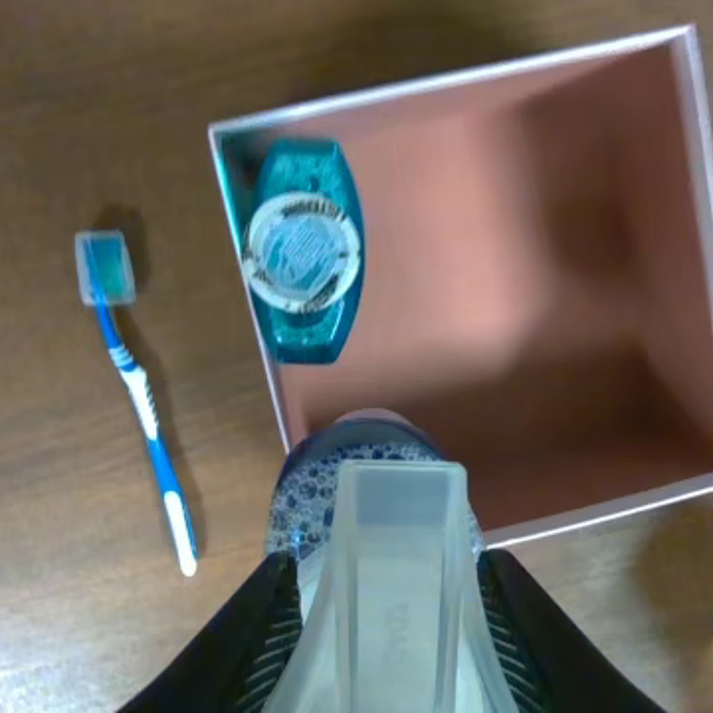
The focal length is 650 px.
**Question:** Grasp planning: width of the teal mouthwash bottle near column 304, row 236? (Unit: centimeters) Round it. Leave out the unit.
**Answer:** 3

**Question:** Longest side of the teal mouthwash bottle near column 304, row 236 — how long? (Unit: centimeters) Round it. Leave out the unit.
**Answer:** 7

**Question:** Say the depth of the teal mouthwash bottle near column 304, row 236. (Unit: centimeters) Round it. Leave out the unit.
**Answer:** 17

**Question:** Give me the depth of the toothbrush near column 101, row 264. (Unit: centimeters) Round it. Leave out the unit.
**Answer:** 32

